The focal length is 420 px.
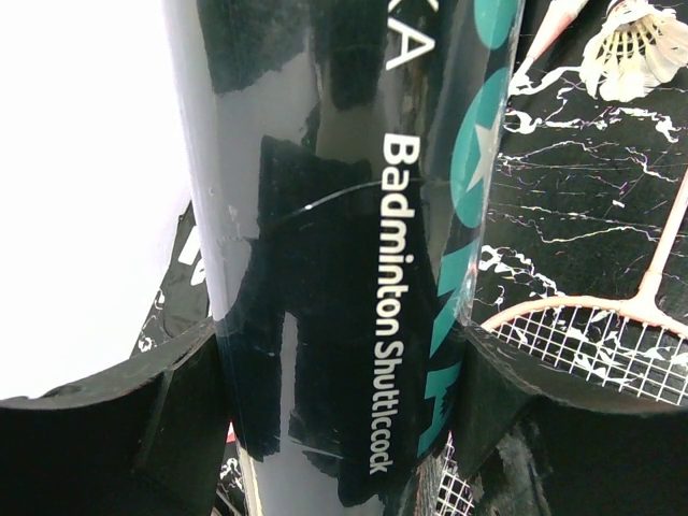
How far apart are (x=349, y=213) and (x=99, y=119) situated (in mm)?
640

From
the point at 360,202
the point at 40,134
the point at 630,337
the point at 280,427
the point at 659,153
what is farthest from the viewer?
the point at 40,134

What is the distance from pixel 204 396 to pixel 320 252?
32 mm

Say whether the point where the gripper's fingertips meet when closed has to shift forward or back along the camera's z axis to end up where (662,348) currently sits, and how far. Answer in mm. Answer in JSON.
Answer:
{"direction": "forward", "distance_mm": 106}

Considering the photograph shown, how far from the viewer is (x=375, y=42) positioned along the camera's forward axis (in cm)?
6.4

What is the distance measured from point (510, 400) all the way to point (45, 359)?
718 mm

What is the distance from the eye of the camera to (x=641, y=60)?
314mm

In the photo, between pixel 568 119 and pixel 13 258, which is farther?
pixel 13 258

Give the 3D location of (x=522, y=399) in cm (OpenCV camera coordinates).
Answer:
(3.0, 2.3, 7.0)

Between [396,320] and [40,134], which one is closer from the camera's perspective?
[396,320]

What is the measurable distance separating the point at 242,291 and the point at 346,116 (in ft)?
0.134

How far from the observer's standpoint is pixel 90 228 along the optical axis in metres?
0.605

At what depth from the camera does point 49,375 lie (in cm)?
61.4

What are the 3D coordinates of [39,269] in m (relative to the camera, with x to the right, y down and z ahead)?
(-0.421, 0.010, 0.570)

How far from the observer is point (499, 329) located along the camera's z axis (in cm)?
30.2

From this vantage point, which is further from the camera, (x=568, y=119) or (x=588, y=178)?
(x=568, y=119)

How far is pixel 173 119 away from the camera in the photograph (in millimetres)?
656

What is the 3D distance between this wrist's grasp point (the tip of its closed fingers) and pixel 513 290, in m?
0.223

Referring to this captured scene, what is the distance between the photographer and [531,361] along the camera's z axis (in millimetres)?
91

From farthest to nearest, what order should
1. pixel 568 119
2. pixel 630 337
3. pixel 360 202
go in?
pixel 568 119, pixel 630 337, pixel 360 202

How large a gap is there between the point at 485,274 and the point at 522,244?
38 millimetres

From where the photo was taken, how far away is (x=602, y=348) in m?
0.275

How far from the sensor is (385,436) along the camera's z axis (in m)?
0.096

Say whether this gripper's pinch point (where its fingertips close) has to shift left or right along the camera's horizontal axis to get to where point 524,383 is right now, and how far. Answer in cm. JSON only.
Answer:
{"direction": "right", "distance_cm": 3.6}

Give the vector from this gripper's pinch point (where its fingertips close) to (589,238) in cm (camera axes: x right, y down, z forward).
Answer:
(18.0, -3.7, 15.5)

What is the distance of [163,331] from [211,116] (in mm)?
638

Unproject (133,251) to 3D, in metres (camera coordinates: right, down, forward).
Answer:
(-0.336, -0.017, 0.661)
